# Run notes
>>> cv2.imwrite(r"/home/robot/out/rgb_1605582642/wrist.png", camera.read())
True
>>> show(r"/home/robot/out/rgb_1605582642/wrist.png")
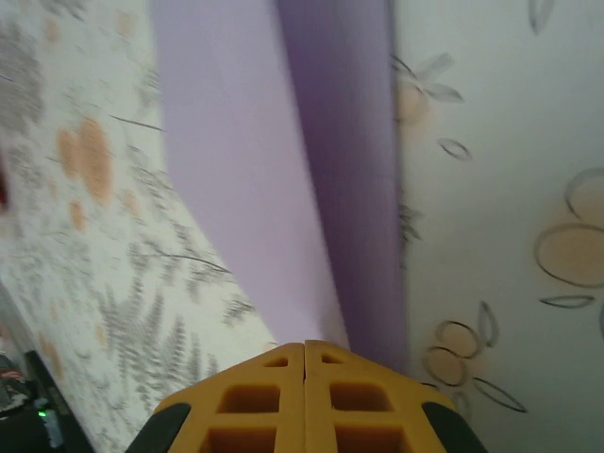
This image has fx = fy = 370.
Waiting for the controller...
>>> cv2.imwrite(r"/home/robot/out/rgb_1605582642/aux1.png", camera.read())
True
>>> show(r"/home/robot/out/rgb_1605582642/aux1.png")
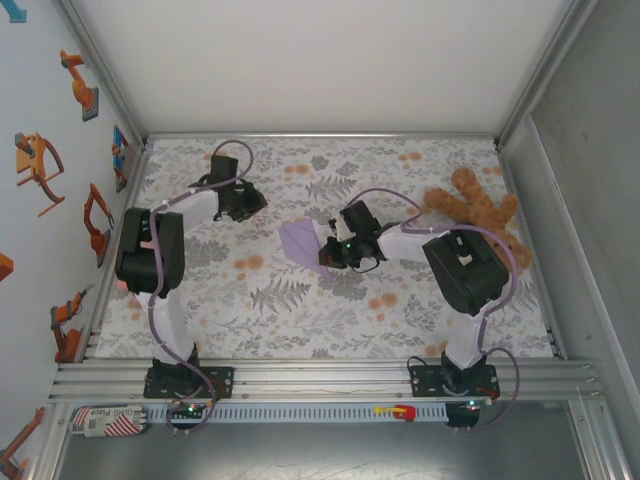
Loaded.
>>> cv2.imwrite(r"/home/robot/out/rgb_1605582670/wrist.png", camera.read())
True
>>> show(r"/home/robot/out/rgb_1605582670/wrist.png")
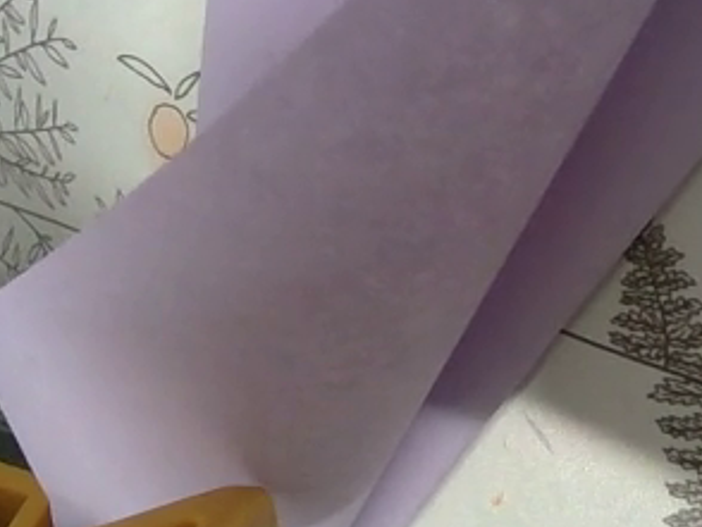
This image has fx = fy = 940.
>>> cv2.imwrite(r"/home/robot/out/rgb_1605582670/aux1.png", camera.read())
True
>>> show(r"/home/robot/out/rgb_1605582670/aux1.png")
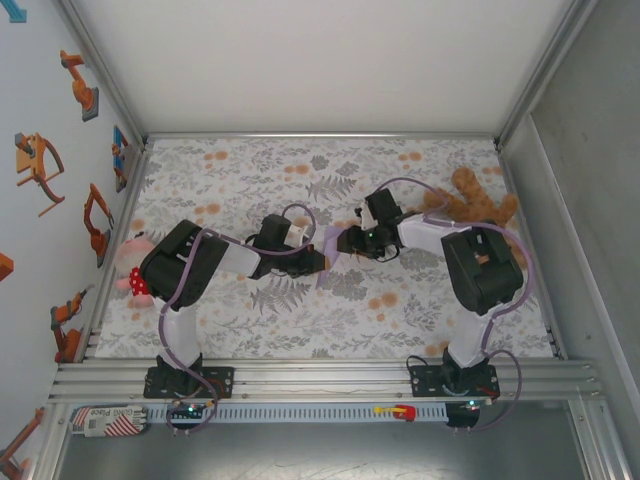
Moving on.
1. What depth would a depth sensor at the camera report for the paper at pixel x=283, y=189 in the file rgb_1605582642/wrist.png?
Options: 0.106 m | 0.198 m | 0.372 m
0.106 m
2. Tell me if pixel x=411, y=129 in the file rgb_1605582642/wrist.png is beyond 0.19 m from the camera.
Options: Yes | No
No
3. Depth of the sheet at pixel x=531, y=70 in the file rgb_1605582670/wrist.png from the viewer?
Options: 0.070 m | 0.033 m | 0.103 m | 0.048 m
0.070 m
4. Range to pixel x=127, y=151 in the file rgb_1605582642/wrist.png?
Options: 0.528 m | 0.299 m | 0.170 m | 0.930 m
0.170 m
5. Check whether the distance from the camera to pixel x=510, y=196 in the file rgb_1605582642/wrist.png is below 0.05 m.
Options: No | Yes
No
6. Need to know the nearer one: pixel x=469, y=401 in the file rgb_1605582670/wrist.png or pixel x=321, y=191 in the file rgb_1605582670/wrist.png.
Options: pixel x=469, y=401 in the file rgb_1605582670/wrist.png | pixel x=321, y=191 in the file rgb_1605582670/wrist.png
pixel x=321, y=191 in the file rgb_1605582670/wrist.png
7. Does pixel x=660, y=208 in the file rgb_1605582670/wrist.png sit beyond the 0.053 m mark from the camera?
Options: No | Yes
Yes
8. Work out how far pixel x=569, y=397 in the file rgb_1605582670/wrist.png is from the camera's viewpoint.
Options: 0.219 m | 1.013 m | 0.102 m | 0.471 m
0.102 m
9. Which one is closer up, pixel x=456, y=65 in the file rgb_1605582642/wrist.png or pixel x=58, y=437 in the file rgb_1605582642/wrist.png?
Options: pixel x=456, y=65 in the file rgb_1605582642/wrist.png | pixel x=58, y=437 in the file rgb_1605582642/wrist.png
pixel x=456, y=65 in the file rgb_1605582642/wrist.png
